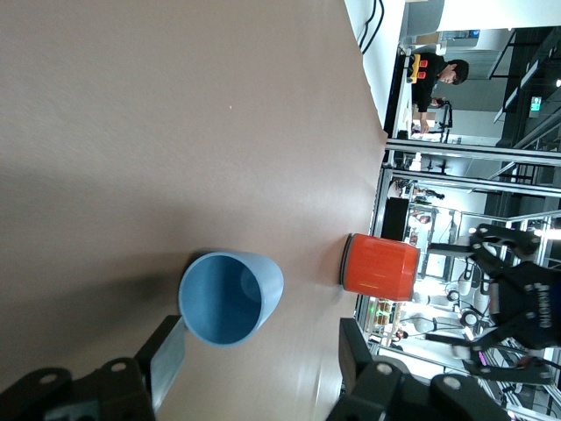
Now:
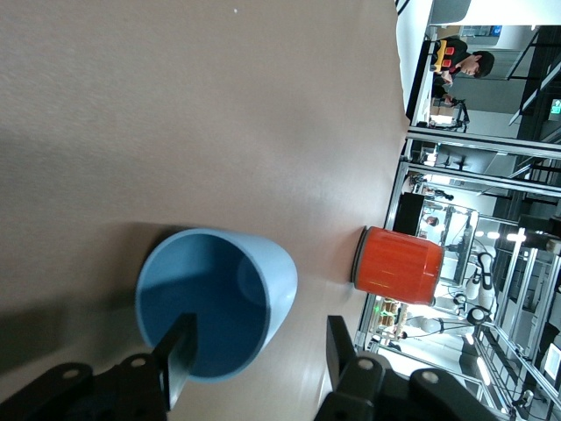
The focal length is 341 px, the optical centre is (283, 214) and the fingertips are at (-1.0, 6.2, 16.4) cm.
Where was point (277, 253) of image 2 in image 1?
[267, 264]
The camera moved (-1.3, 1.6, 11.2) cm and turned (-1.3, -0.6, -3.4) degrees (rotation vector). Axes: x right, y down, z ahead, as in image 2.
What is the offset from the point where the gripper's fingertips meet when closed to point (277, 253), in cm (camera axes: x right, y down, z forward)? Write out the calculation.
Same point in image 1: (267, 264)
Lens distortion: small
With the camera's turn undone = (267, 264) rotated by (1.3, 0.6, 3.4) degrees = (268, 255)
Shift in x = 268 - 277 = -9 px, too small to triangulate
Depth by eye ~ 22.5 cm
Right of the camera = (x - centre x) * depth / focal length = (277 - 283) * 22.5 / 341 = -0.4 cm
Down from the camera = (y - centre y) * depth / focal length = (253 - 214) * 22.5 / 341 = 2.6 cm
From the fingertips = (right, down, depth) - fingertips = (-0.4, 2.6, 22.5) - (-1.0, 6.2, 16.4) = (0.6, -3.6, 6.1) cm
Would closing now pinch that exact spot? no
